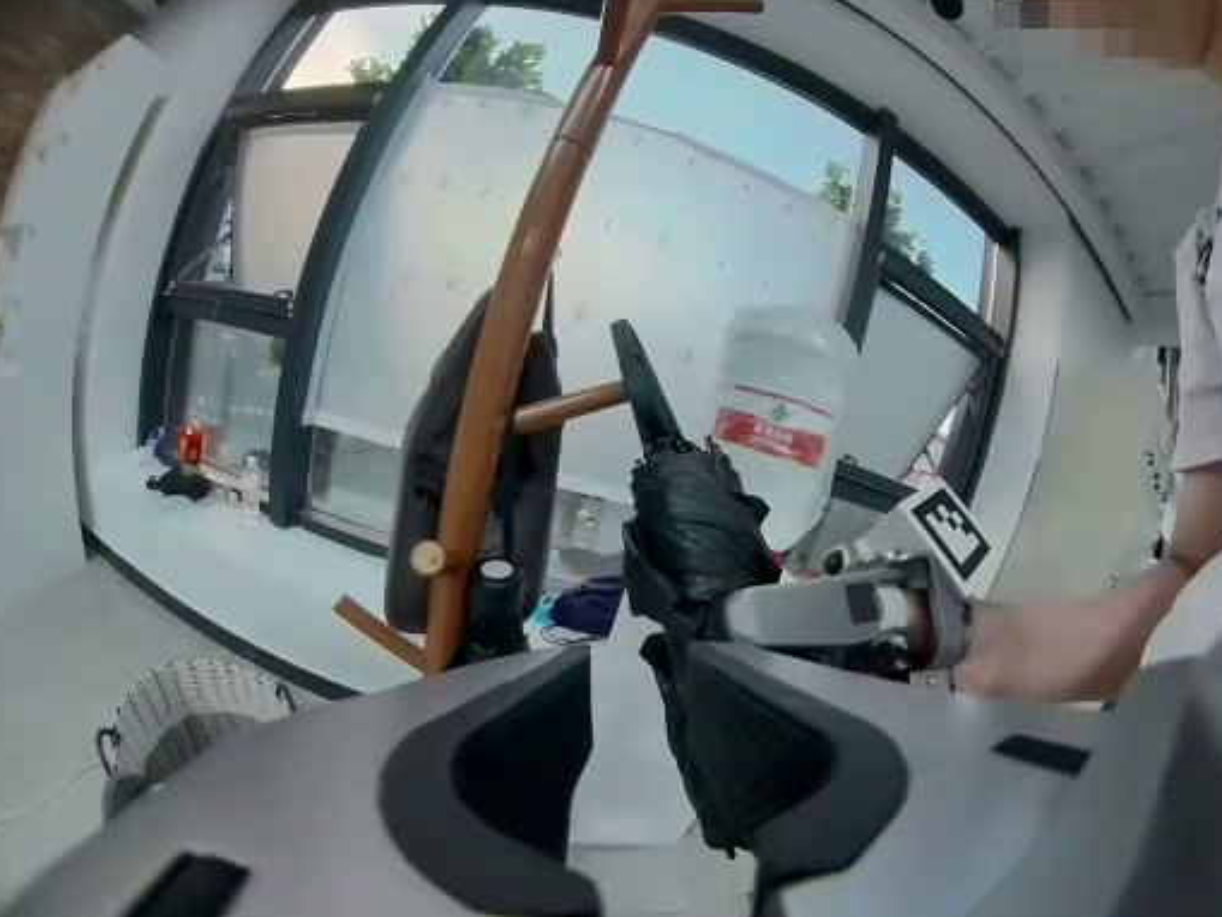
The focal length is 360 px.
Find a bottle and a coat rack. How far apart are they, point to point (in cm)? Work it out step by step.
Bottle: at (786, 368), depth: about 55.7 cm
Coat rack: at (582, 138), depth: about 19.6 cm
Difference in the image plane: about 28.3 cm
Depth difference = 55.7 - 19.6 = 36.1 cm
Distance = sqrt(difference in the image plane^2 + depth difference^2) = sqrt(28.3^2 + 36.1^2) = 45.9 cm
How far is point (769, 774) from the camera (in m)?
0.070
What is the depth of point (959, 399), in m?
1.339
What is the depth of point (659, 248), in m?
1.042
